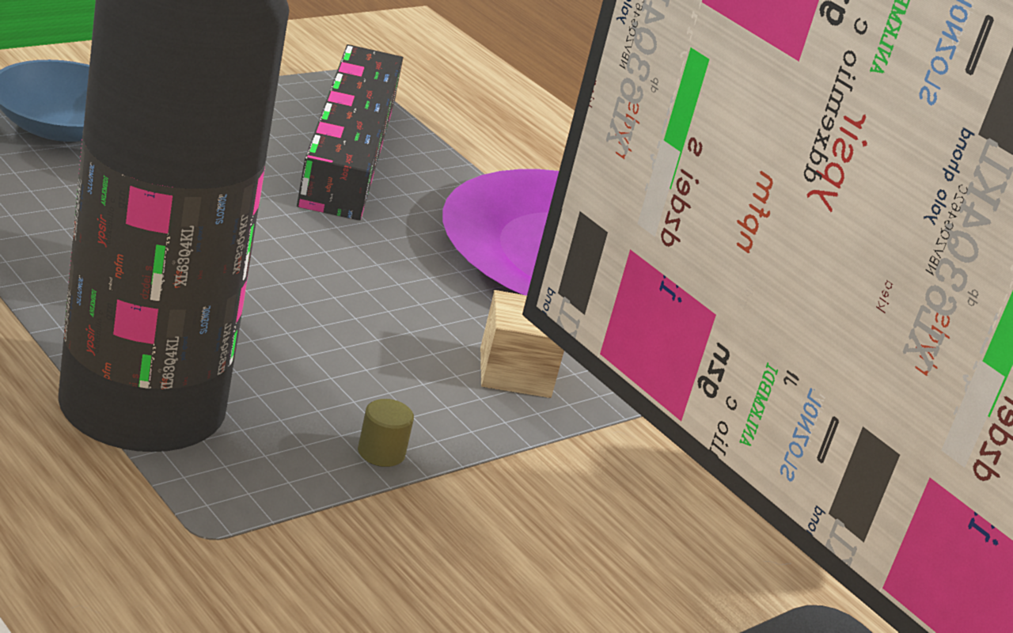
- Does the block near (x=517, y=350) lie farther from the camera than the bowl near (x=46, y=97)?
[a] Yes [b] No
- b
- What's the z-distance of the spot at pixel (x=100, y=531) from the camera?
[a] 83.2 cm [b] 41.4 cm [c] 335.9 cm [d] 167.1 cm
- a
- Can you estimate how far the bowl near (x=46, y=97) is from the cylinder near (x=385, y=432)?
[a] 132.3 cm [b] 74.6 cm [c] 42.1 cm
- c
